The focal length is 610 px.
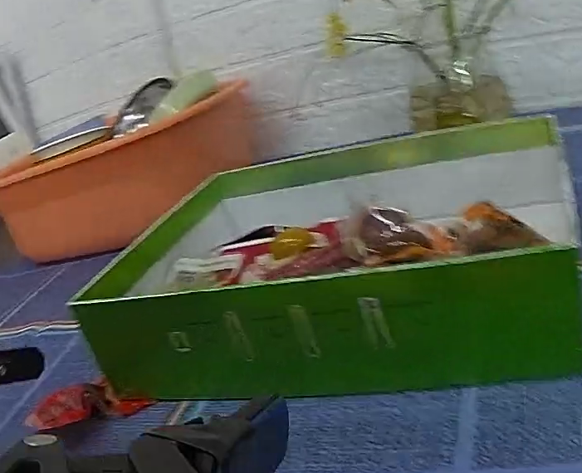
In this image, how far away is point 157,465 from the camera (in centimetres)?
8.5

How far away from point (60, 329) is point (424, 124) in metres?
0.402

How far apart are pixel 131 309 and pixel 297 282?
10.1 centimetres

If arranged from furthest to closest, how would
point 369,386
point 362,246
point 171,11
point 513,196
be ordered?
point 171,11
point 513,196
point 362,246
point 369,386

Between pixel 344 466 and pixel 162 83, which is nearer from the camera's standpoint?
pixel 344 466

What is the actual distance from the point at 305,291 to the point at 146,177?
1.172 ft

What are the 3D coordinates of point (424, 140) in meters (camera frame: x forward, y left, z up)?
(0.438, -0.095, 0.070)

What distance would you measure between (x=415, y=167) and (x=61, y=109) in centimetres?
66.2

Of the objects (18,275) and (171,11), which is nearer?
(18,275)

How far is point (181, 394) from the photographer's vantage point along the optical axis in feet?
1.127

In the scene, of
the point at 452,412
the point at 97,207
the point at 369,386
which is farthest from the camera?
the point at 97,207

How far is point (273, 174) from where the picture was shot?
49.0cm

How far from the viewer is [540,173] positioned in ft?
1.375

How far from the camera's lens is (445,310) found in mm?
260

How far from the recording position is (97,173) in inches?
23.23

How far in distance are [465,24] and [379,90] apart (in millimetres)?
146

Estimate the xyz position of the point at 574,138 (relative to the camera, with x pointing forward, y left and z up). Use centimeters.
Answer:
(55.3, -27.2, 9.8)

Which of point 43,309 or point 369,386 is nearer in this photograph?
point 369,386

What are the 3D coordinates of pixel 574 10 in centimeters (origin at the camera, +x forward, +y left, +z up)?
(61.3, -30.7, 26.1)

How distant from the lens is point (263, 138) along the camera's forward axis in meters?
0.815

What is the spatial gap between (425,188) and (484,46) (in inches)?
8.41

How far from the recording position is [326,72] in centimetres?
74.7

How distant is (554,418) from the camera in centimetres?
23.8
